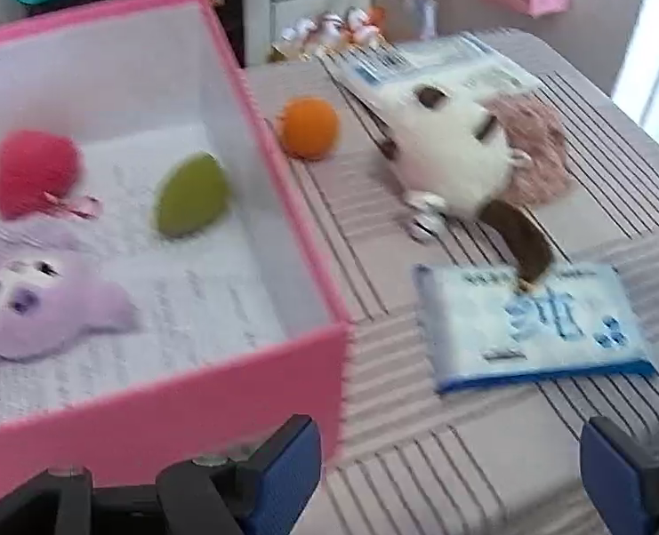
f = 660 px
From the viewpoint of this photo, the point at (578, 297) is 364 mm away.
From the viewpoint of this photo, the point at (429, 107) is 389 mm away.
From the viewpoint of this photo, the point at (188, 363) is 340 mm away.
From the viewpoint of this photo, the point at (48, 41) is 388 mm away.
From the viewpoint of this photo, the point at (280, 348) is 221 mm away.
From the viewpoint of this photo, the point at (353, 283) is 386 mm away.
